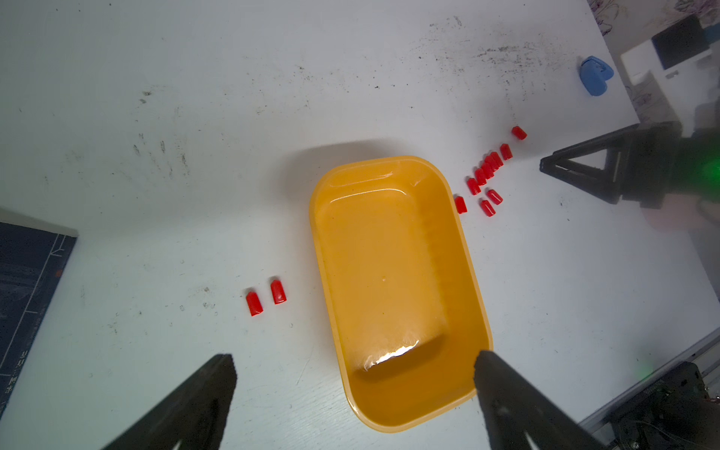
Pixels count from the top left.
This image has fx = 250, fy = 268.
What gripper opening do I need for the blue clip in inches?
2.2 inches

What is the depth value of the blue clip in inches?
18.6 inches

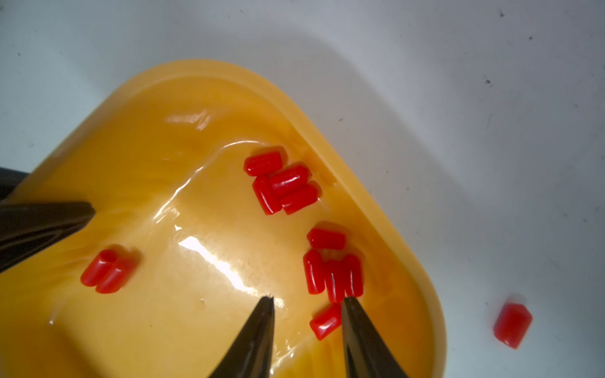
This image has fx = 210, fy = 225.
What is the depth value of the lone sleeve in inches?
5.2 inches

